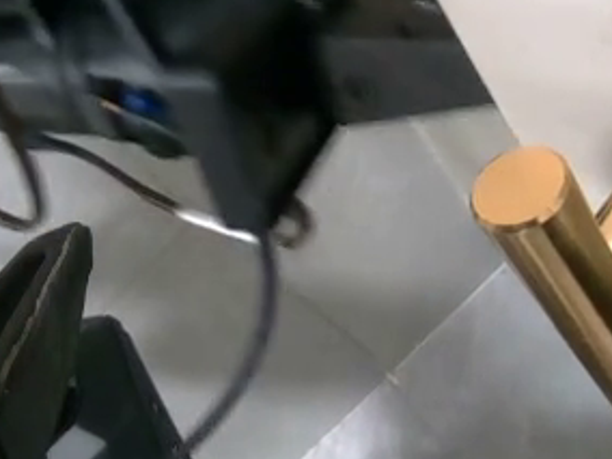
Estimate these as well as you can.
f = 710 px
Point (451,414) to point (537,408), how far? In mm, please.
120 mm
If I drew a straight line from point (126,285) to point (363,227), how long would it be? In mm, please.
280 mm
How far is point (404,156) located from point (177,261)? In mm, please.
279 mm
From this vantage point, how far off is point (363,227)? In mm, please.
838 mm
